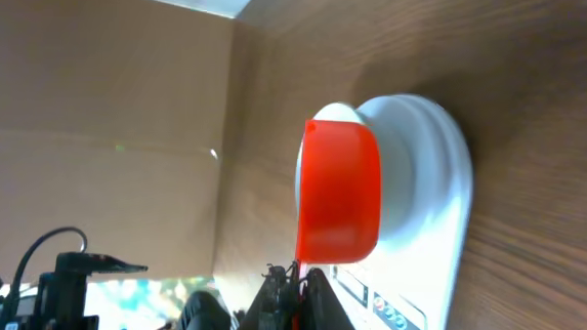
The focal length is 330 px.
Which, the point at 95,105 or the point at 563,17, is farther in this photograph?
the point at 95,105

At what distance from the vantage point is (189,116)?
101.1cm

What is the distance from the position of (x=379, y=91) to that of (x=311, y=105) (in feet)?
0.527

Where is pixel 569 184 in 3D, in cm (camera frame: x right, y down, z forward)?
(15.7, 1.1, 18.3)

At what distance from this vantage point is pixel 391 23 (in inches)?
13.25

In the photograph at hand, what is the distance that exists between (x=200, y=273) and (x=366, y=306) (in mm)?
885

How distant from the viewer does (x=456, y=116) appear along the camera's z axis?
257 millimetres

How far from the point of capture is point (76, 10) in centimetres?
87.6

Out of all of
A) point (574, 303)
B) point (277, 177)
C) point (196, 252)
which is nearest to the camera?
point (574, 303)

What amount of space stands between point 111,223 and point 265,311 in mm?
1053

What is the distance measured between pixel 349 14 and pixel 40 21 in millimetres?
856

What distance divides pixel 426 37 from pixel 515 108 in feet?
0.368

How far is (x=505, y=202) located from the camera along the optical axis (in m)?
0.217

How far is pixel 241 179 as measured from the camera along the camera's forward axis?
2.723 feet

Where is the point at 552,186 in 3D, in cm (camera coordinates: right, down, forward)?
(15.4, 1.2, 19.1)

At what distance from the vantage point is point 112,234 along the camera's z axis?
0.978 m

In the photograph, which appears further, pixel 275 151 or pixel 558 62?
pixel 275 151

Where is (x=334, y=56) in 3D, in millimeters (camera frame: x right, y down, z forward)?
(55, -145, 443)

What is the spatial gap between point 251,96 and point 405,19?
51.6cm

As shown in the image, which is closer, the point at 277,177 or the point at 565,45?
the point at 565,45

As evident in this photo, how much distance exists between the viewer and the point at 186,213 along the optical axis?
3.441 feet

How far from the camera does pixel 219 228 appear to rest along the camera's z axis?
1.019 meters

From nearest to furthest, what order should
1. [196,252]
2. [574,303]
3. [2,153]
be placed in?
[574,303]
[2,153]
[196,252]
